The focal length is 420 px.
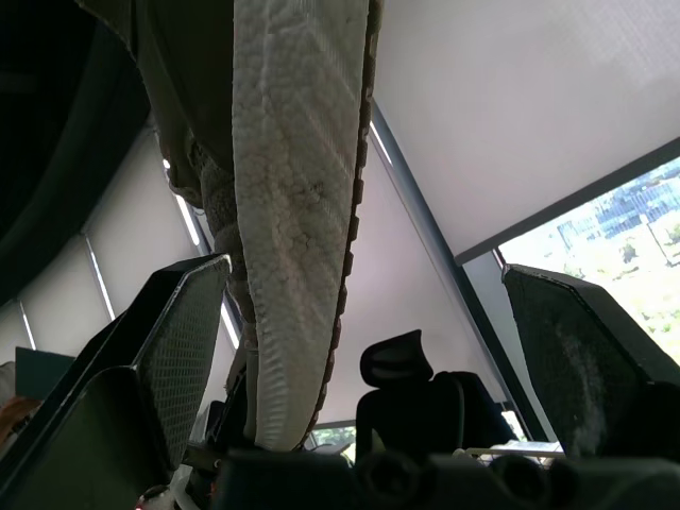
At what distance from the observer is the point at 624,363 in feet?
0.21

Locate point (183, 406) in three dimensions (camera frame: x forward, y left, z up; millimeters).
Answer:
(77, 29, -29)

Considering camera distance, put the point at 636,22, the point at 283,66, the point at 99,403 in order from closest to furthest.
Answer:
the point at 99,403, the point at 283,66, the point at 636,22

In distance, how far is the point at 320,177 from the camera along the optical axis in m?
0.10

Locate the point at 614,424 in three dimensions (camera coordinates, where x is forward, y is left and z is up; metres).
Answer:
(0.065, -0.044, -0.028)

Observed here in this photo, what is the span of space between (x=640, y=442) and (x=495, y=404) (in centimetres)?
95.9

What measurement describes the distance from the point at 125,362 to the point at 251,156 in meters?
0.05

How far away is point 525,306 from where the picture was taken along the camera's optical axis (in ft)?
0.31

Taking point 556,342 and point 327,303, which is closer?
point 556,342

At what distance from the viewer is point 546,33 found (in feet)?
2.77

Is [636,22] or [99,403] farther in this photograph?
[636,22]

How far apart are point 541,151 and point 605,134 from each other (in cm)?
12.6

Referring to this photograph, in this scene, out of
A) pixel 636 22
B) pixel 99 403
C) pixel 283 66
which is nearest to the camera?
pixel 99 403

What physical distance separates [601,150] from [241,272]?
93.8 centimetres

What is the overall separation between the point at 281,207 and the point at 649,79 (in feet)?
3.03

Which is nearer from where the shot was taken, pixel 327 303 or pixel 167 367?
pixel 167 367

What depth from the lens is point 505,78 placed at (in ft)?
3.04

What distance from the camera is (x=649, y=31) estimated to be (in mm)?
730

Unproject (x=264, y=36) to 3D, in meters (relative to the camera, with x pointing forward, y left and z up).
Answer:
(0.088, 0.016, 0.046)

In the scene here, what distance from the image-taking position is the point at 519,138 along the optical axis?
937 mm

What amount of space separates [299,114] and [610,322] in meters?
0.07

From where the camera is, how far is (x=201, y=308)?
0.09 meters

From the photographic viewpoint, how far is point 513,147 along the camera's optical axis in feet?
3.12
